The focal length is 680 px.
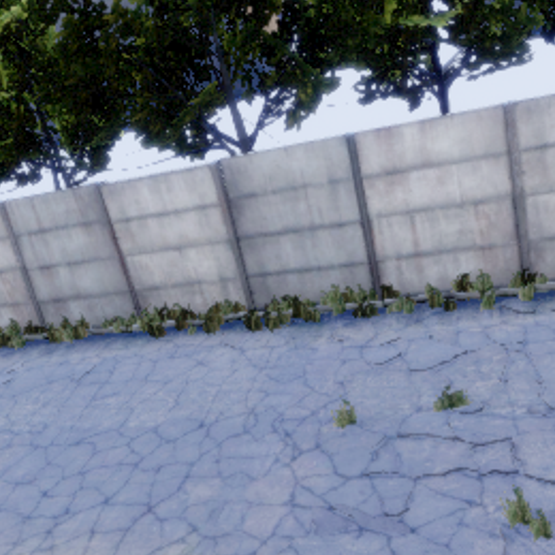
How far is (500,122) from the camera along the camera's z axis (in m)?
13.6

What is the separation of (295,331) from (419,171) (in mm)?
4200

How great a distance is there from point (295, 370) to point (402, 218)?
411 cm

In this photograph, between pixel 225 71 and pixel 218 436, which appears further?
pixel 225 71

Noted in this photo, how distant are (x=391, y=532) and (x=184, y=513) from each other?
296cm

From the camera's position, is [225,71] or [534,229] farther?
[225,71]

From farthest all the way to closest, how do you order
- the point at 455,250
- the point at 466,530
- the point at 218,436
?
the point at 455,250 → the point at 218,436 → the point at 466,530

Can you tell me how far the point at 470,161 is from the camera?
45.9 feet

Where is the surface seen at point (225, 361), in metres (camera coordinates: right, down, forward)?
(-1.14, 1.76, 14.13)

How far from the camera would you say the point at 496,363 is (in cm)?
1171

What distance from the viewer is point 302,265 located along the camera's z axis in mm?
15691

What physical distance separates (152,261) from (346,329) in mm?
5215

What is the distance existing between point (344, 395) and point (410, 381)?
1.14 m

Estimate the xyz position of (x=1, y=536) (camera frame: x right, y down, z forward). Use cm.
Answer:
(-419, 391, 990)

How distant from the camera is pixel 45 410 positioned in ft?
44.8

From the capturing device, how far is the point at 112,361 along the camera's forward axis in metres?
15.4

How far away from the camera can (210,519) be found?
30.7 feet

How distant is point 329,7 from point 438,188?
464 centimetres

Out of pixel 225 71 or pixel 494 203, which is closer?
pixel 494 203

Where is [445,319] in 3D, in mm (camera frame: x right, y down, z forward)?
(3266, 840, 13922)

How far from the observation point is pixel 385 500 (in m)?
9.02

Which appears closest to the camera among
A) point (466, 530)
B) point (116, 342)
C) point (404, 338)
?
point (466, 530)

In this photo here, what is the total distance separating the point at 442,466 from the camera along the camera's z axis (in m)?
9.44
